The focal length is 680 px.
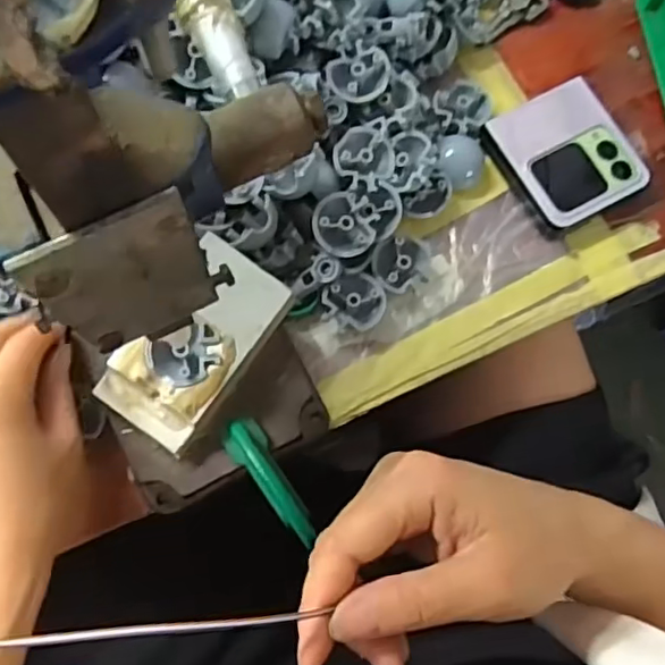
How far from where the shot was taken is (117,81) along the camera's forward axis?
0.375m

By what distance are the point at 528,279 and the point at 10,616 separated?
0.345m

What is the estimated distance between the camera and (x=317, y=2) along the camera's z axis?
414 mm

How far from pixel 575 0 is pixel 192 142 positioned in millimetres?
429

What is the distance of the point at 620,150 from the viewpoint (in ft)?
1.491

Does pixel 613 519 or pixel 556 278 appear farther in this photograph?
pixel 556 278

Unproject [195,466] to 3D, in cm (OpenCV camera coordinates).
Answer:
(-7.6, 7.4, 36.9)

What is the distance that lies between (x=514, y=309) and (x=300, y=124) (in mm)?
236

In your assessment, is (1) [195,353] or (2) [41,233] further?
(1) [195,353]

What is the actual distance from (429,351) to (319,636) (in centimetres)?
22.2

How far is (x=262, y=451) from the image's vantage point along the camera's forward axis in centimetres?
36.5

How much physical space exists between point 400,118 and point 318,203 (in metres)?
0.075

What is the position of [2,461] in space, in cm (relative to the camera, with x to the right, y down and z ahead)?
(-15.0, 5.9, 30.1)

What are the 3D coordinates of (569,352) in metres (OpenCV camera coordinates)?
(0.175, 0.015, 0.511)

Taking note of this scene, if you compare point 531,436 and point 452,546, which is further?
point 531,436

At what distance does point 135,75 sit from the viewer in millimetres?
381

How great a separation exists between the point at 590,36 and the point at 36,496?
482mm

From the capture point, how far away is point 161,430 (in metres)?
0.358

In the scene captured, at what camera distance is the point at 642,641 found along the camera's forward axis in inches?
10.48

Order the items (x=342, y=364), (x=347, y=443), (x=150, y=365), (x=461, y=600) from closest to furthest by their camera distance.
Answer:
(x=461, y=600)
(x=150, y=365)
(x=342, y=364)
(x=347, y=443)

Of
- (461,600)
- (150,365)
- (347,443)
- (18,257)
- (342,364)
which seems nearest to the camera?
(18,257)

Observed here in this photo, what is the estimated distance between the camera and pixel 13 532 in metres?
0.299

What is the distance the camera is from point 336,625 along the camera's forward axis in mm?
234
